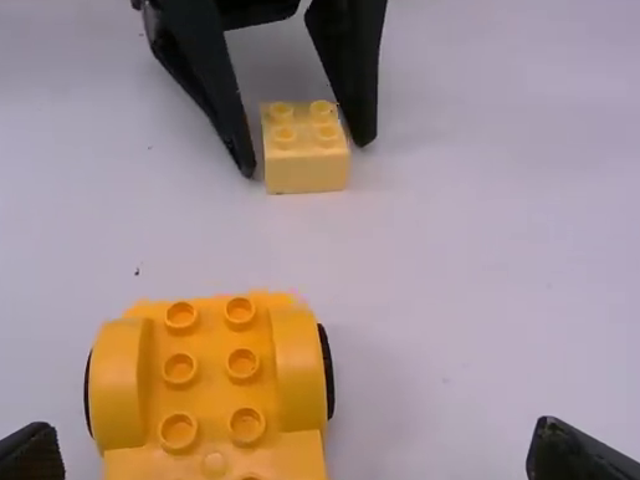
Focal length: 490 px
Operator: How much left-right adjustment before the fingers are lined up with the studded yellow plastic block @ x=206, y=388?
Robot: left by 0.9 inches
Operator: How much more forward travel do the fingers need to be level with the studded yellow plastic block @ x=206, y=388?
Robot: approximately 1.1 inches
